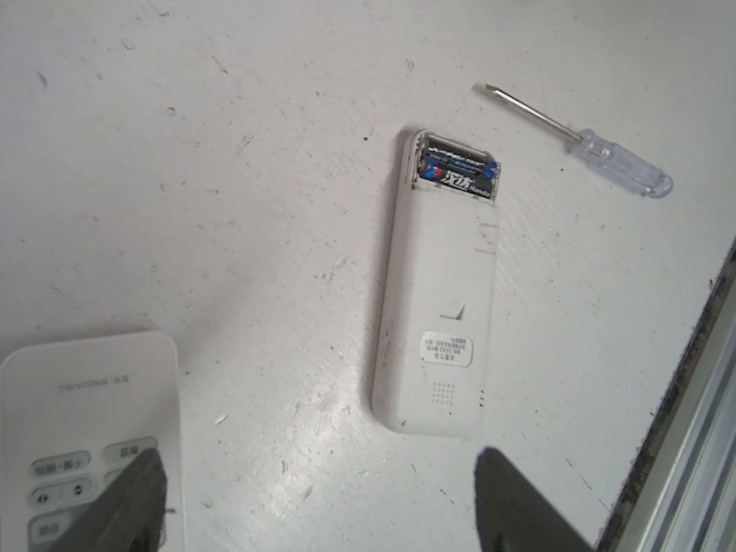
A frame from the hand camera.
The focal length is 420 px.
In camera coordinates, the opened remote located at (438,299) has a depth of 19 centimeters.
Compared with the fingertips, the opened remote located at (438,299) sits off to the side by 6 centimeters right.
